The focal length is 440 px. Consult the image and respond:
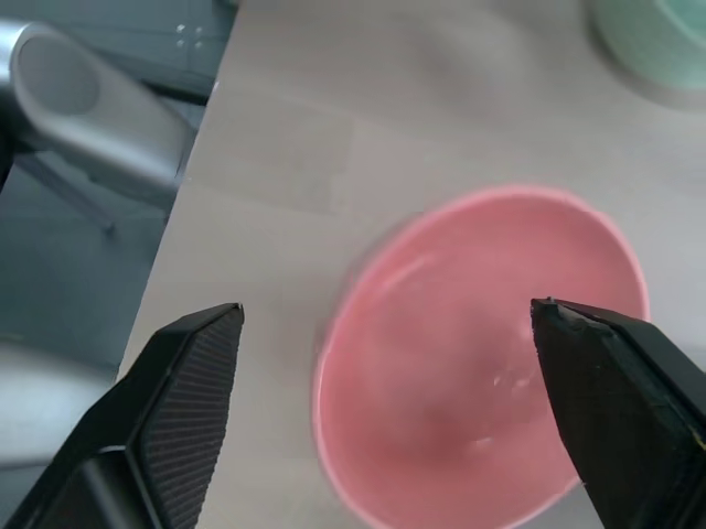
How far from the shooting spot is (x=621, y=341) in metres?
0.072

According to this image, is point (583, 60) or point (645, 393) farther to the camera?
point (583, 60)

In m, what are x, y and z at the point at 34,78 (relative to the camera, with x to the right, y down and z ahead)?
(-0.236, -0.142, 0.320)

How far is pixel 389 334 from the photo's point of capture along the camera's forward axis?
20.0 centimetres

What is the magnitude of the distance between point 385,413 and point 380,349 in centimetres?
2.8

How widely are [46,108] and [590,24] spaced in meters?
0.392

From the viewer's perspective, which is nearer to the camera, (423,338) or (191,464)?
(191,464)

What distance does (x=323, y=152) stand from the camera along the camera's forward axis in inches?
8.63

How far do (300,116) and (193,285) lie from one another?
0.330ft

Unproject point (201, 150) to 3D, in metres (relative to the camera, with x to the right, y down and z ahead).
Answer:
(-0.070, -0.056, 0.205)

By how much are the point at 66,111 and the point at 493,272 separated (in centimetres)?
33.6

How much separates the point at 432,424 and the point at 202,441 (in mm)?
142

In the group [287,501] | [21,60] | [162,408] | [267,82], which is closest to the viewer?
[162,408]

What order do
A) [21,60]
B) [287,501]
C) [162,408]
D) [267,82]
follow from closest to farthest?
[162,408] → [287,501] → [267,82] → [21,60]

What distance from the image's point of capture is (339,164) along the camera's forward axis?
8.64 inches

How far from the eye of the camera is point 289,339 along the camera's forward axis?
7.35 inches

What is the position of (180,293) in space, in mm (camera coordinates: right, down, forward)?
(-73, 11, 188)

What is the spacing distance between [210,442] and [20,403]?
0.295m

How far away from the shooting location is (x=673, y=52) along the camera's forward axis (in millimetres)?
232

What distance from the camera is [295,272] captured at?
7.87 inches

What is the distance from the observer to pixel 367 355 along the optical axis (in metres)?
0.194

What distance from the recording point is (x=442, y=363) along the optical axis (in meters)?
0.203

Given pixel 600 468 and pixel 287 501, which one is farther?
pixel 287 501
